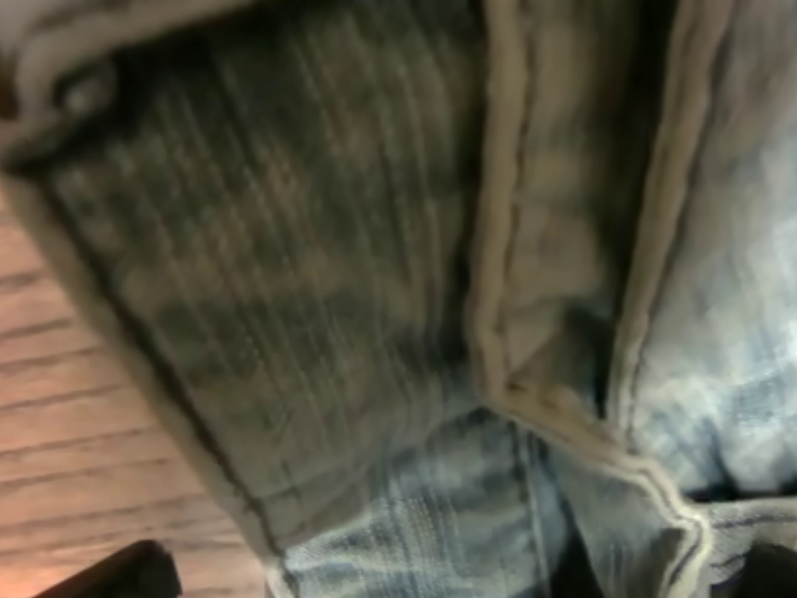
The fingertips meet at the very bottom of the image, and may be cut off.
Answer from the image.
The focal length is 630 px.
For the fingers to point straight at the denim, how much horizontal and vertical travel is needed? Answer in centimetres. right: 1.9 cm / up: 3.8 cm
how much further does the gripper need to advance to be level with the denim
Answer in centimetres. 2.6 cm
